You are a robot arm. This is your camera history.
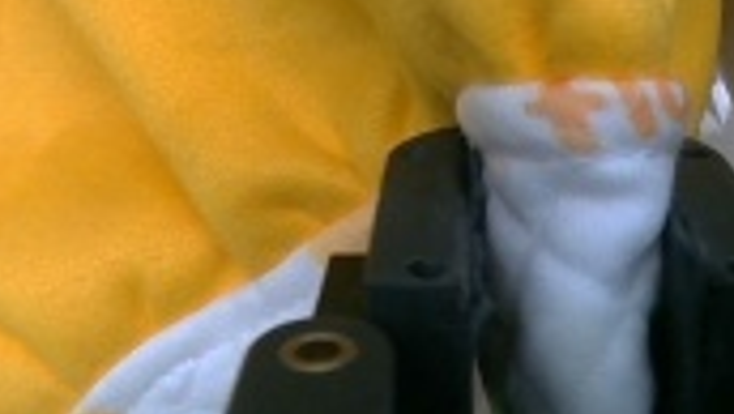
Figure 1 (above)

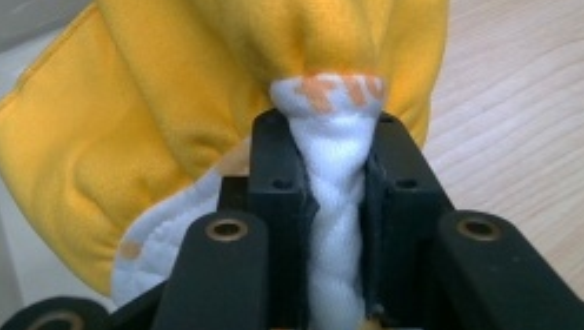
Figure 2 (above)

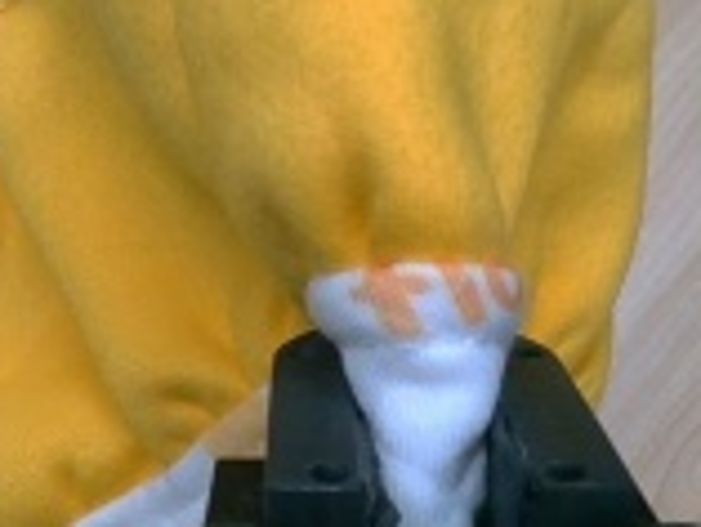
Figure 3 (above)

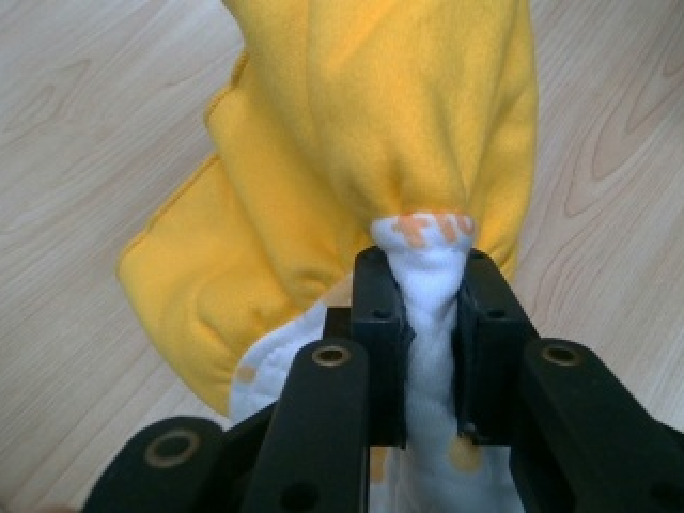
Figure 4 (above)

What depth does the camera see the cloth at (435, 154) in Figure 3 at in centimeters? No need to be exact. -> 8
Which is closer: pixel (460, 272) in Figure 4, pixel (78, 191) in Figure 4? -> pixel (460, 272) in Figure 4
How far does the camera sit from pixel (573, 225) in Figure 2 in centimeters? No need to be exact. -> 29
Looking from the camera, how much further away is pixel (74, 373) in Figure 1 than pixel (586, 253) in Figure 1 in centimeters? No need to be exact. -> 3
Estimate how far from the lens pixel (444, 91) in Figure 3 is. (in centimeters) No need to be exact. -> 8
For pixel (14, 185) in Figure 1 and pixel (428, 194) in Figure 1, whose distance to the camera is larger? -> pixel (14, 185) in Figure 1
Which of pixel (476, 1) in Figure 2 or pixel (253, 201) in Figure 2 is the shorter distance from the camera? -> pixel (253, 201) in Figure 2
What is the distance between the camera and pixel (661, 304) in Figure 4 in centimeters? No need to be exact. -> 22
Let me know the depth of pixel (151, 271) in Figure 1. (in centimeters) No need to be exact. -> 11
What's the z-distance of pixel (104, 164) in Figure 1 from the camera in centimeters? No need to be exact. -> 14
